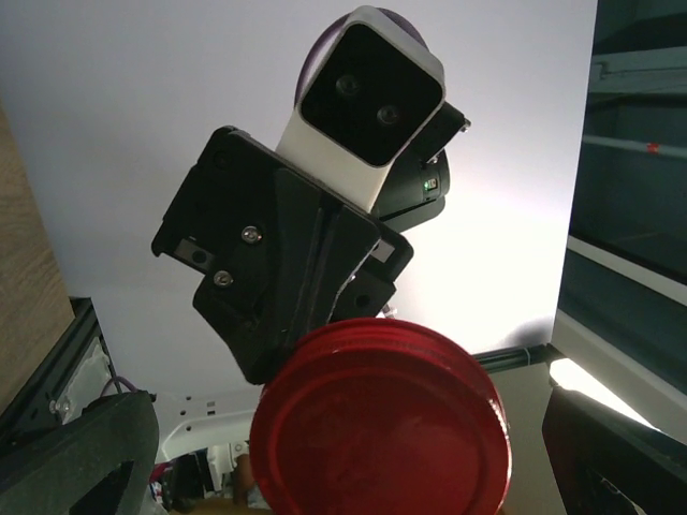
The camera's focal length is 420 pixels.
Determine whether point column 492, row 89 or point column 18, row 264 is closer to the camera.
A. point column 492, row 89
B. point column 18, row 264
B
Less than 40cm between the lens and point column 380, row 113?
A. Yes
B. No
A
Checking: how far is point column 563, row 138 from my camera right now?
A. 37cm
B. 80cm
B
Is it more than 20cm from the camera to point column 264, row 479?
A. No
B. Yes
A
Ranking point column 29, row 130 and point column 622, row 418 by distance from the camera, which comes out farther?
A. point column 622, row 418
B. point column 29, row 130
B
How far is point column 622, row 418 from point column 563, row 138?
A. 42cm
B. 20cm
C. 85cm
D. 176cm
C
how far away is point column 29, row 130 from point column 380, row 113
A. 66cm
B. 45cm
A
